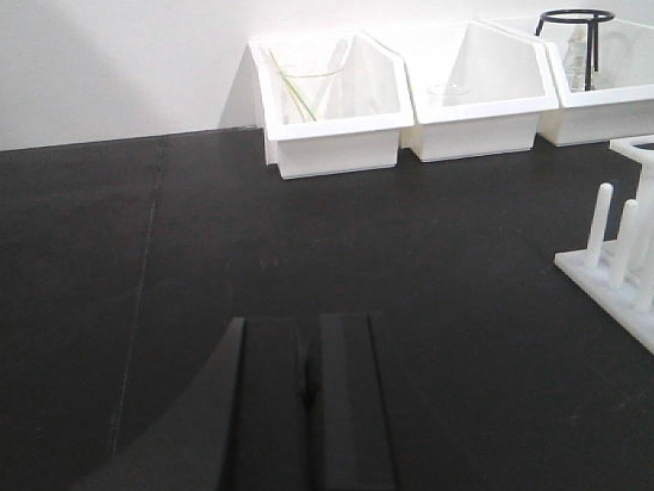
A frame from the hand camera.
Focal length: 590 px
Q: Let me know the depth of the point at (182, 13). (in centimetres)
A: 72.7 cm
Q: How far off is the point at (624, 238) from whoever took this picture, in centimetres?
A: 40.5 cm
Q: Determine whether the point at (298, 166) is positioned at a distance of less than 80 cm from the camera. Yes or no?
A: yes
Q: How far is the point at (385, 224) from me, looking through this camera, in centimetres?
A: 53.8 cm
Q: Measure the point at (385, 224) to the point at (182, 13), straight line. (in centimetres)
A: 40.9 cm
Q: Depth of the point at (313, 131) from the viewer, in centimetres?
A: 59.5 cm
